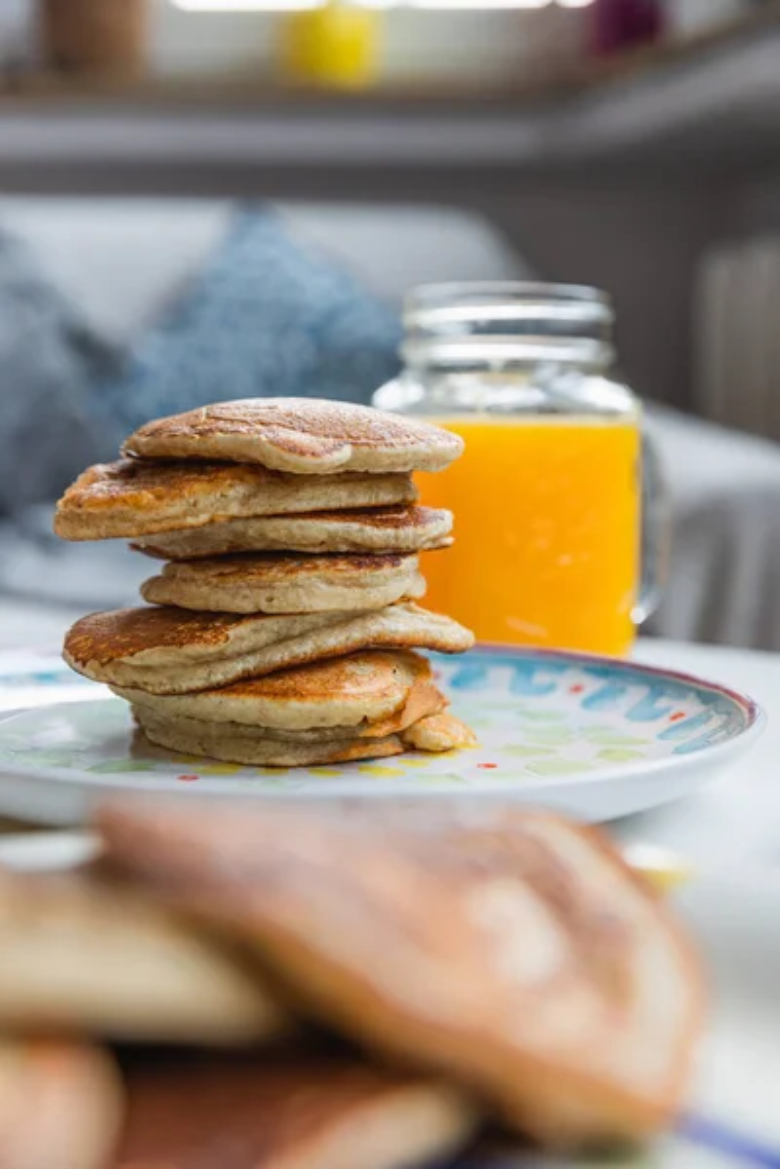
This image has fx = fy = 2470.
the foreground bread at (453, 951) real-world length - 103 millimeters
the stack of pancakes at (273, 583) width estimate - 110 millimeters
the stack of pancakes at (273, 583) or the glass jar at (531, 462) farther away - the glass jar
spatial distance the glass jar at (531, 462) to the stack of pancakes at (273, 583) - 201 millimeters
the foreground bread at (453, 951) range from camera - 407 millimeters
